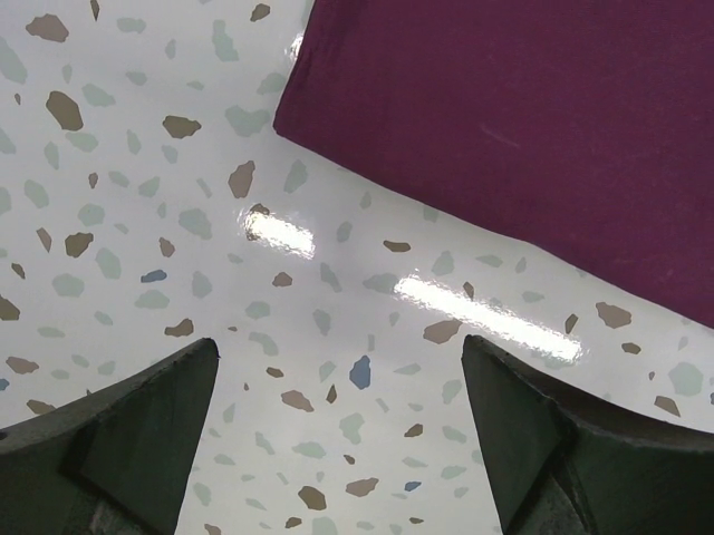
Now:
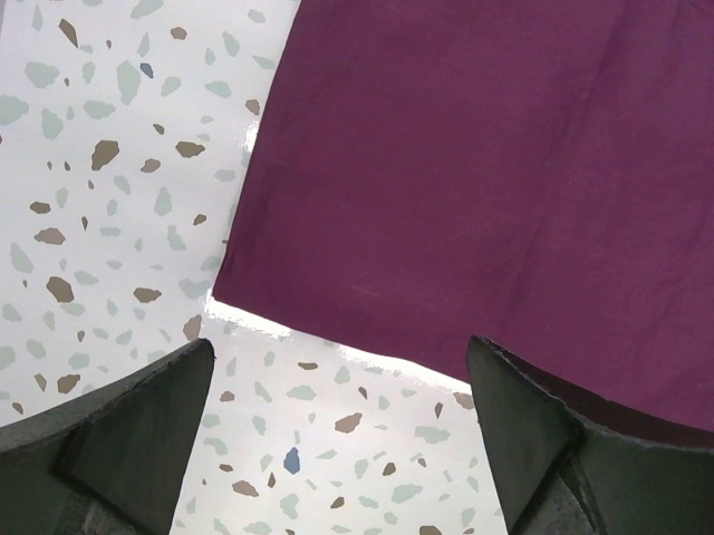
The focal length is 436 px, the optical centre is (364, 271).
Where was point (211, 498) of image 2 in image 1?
[254, 407]
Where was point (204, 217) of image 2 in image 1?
[267, 9]
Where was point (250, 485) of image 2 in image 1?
[304, 397]
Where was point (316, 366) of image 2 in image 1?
[408, 247]
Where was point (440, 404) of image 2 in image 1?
[574, 316]
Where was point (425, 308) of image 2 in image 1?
[583, 172]
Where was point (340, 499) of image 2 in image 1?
[418, 427]
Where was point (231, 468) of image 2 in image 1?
[281, 374]
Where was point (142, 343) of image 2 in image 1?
[172, 197]
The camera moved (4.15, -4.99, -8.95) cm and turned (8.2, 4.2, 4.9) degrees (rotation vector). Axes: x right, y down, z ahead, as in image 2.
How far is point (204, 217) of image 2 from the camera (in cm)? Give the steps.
Same point in image 1: (267, 9)
Lens distortion: small
Without the rotation = (267, 9) rotated by (-8.2, -4.2, -4.9) degrees = (222, 93)
Parallax in y = 93 − 217 = -124 px
Pixels from centre = 93 − 271 = -178 px
Depth = (focal length × move down − pixels from centre × move ahead) / parallax = (436 × (-4.99) − (-178) × (-8.95)) / (-124) = (-2175.64 − 1593.1) / (-124) = -3768.74 / (-124) = 30.4 cm
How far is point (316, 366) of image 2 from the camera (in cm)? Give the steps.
Same point in image 1: (408, 247)
Lens distortion: small
Without the rotation = (408, 247) rotated by (-8.2, -4.2, -4.9) degrees = (376, 307)
Parallax in x = 376 − 316 = 60 px
Pixels from centre = 376 − 364 = 12 px
Depth = (focal length × move right − pixels from centre × move ahead) / parallax = (436 × 4.15 − 12 × (-8.95)) / 60 = (1809.4 − (-107.4)) / 60 = 1916.8 / 60 = 31.9 cm
